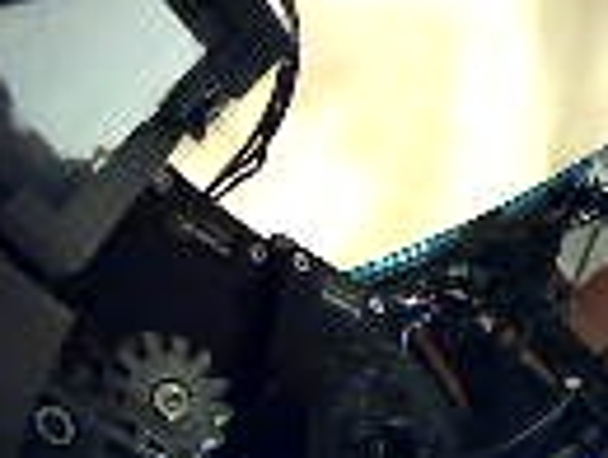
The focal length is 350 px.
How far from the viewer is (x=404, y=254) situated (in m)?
0.35

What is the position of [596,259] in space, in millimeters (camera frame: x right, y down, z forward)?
(1023, 232, 1114)

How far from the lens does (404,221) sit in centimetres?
22.9

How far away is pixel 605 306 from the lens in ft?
4.14

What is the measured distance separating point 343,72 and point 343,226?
0.328ft

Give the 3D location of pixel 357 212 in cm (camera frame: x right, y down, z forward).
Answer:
(3.0, -0.9, 21.0)

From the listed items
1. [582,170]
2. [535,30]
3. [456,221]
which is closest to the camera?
[535,30]

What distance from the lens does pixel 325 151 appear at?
0.17m

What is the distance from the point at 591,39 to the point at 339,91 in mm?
171

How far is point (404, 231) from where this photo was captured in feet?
0.78

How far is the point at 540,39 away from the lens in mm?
144

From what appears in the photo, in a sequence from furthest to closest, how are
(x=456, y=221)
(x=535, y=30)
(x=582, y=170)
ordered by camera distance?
(x=582, y=170) → (x=456, y=221) → (x=535, y=30)

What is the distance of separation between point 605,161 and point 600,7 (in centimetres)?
26.8

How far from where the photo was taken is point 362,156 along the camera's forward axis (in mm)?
178

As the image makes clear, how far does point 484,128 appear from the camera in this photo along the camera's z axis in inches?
7.27

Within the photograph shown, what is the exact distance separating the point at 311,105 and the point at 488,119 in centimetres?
10.7

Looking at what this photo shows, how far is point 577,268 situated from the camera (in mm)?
1136

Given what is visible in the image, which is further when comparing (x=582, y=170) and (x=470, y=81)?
(x=582, y=170)

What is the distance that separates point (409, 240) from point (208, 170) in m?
0.14

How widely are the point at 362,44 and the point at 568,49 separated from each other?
138mm

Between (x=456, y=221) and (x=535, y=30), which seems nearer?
(x=535, y=30)

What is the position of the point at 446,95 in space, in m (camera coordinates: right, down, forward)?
(0.071, -0.063, 0.160)

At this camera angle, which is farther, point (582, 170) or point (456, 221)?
point (582, 170)
